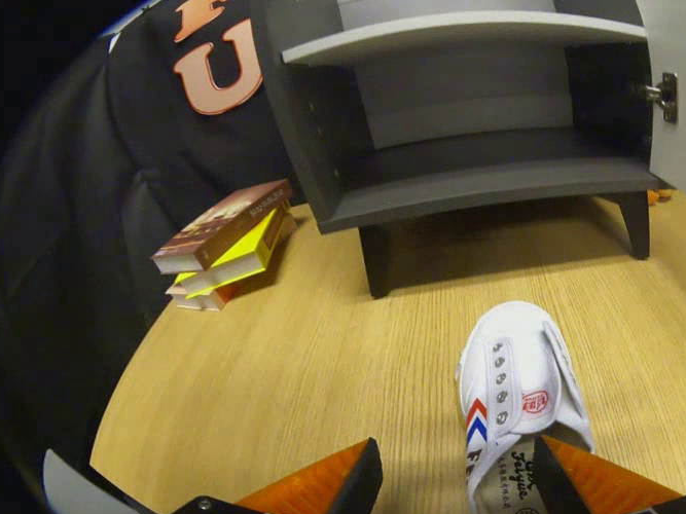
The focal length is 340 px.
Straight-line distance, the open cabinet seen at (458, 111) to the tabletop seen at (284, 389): 545 mm.
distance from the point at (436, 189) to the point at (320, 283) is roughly 228 mm
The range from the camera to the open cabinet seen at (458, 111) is 517 mm.
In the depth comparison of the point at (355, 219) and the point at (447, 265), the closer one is the point at (355, 219).
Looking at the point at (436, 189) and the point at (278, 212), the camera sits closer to the point at (436, 189).
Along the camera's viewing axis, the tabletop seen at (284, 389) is 321 mm out.
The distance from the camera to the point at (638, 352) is 192 mm.
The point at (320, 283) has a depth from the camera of 473 mm.
